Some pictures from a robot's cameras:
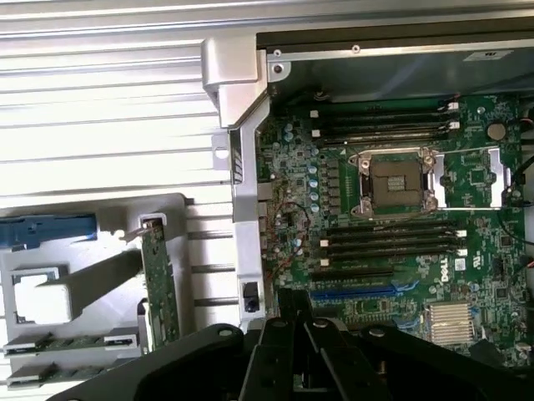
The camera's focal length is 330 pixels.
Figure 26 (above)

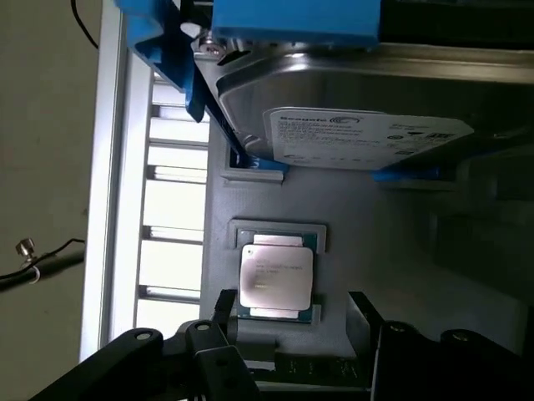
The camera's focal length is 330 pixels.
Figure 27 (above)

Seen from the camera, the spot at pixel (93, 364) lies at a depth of 8.0 centimetres.
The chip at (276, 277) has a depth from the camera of 19.1 centimetres.
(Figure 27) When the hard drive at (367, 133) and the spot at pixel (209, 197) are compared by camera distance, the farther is the spot at pixel (209, 197).
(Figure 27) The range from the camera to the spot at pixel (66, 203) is 106.6 centimetres.
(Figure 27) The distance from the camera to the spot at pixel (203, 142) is 21.1 centimetres.
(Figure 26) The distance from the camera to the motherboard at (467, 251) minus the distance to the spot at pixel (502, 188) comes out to 5.7 centimetres.
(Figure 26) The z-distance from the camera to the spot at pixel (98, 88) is 37.2 centimetres.
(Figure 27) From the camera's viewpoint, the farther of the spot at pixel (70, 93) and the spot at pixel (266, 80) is the spot at pixel (70, 93).
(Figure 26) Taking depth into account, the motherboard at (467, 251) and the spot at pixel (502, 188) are 8.8 centimetres apart.
